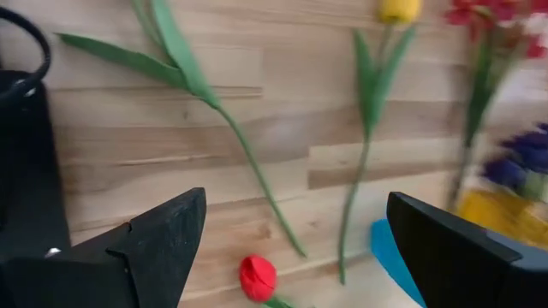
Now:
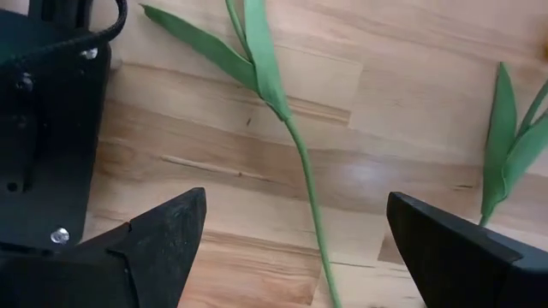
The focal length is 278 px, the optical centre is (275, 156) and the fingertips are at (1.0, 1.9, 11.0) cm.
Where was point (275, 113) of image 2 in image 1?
[207, 104]
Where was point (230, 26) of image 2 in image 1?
[146, 38]
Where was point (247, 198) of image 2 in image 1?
[202, 175]
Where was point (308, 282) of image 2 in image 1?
[264, 222]
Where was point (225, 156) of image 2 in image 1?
[174, 148]
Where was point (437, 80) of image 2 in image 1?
[317, 50]
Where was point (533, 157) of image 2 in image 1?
[388, 90]
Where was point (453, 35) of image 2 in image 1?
[320, 13]
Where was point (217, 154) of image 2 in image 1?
[166, 148]
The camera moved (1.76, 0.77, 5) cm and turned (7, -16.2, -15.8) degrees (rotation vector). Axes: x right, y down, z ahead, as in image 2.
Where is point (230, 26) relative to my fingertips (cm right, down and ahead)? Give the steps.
In image 1: (146, 38)
Lens distortion: small
Corrected for the turn = (146, 38) rotated by (-7, 16.2, 15.8) degrees = (263, 66)
Disparity in y = 66 - 26 = 40 px
Pixels from centre = 66 - 156 = -90 px
Depth = (focal length * move down - pixels from centre * move ahead) / disparity = (278 * 0.77 - (-90) * 5) / 40 = (214.06 - (-450)) / 40 = 664.06 / 40 = 16.6 cm
Right of the camera = (x - centre x) * depth / focal length = (230 - 275) * 16.6 / 278 = -2.7 cm
Down from the camera = (y - centre y) * depth / focal length = (26 - 156) * 16.6 / 278 = -7.8 cm
Offset = (right, down, depth) - fingertips = (-2.7, -7.8, 16.6) - (1.0, 1.9, 11.0) = (-3.7, -9.7, 5.6) cm
If I closed now, would that point be between the fingertips? no
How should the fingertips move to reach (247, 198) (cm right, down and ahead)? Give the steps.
In image 1: (202, 175)
Lens distortion: small
Corrected for the turn = (202, 175) rotated by (-7, 16.2, 15.8) degrees = (274, 198)
Disparity in x = 274 - 247 = 27 px
Pixels from centre = 274 - 275 = -1 px
Depth = (focal length * move right - pixels from centre * move ahead) / disparity = (278 * 1.76 - (-1) * 5) / 27 = (489.28 - (-5)) / 27 = 494.28 / 27 = 18.3 cm
Right of the camera = (x - centre x) * depth / focal length = (247 - 275) * 18.3 / 278 = -1.8 cm
Down from the camera = (y - centre y) * depth / focal length = (198 - 156) * 18.3 / 278 = 2.8 cm
Offset = (right, down, depth) - fingertips = (-1.8, 2.8, 18.3) - (1.0, 1.9, 11.0) = (-2.8, 0.9, 7.3) cm
If I closed now, would that point be between the fingertips? no
